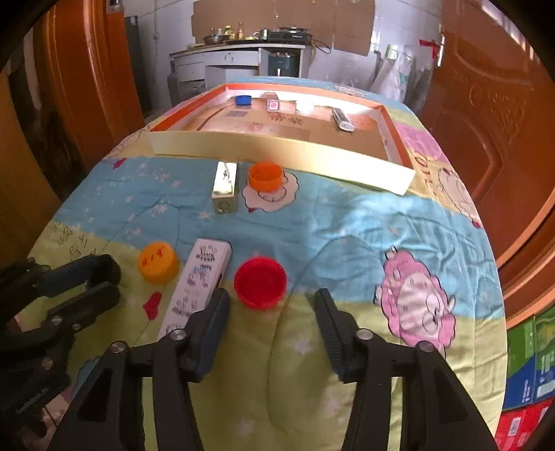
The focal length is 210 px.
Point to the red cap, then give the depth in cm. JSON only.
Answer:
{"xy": [260, 286], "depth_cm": 12.1}

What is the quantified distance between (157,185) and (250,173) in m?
0.098

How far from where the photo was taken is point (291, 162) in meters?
0.196

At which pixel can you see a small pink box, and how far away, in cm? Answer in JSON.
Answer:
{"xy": [274, 104], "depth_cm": 27.8}

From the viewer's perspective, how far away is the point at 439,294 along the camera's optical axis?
0.406 feet

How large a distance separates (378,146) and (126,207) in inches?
12.00

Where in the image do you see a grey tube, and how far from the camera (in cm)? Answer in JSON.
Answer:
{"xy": [342, 120], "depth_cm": 25.3}

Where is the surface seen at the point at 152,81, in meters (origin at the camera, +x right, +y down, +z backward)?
(-1.544, -1.986, -1.837)

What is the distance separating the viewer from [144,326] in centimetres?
11.1

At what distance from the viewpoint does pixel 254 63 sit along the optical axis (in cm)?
126.2

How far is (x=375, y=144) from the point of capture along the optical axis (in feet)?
0.802

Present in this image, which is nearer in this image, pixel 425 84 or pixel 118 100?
pixel 118 100

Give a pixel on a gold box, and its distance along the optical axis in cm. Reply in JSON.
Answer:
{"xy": [225, 187], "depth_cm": 16.3}

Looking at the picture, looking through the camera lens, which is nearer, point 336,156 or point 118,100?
point 336,156

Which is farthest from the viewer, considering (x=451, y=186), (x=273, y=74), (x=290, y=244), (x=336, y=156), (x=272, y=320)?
(x=273, y=74)

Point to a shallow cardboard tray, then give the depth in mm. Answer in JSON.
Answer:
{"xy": [278, 153], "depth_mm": 192}

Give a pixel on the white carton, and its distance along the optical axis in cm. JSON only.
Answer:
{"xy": [198, 288], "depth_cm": 11.8}

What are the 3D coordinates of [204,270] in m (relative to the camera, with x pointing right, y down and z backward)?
(-0.043, 0.020, -0.126)

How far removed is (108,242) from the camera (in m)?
0.148

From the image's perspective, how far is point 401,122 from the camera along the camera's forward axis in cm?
33.7

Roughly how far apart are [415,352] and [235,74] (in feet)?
7.330

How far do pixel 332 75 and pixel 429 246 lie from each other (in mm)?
2061

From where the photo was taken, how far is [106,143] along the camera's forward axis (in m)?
0.240
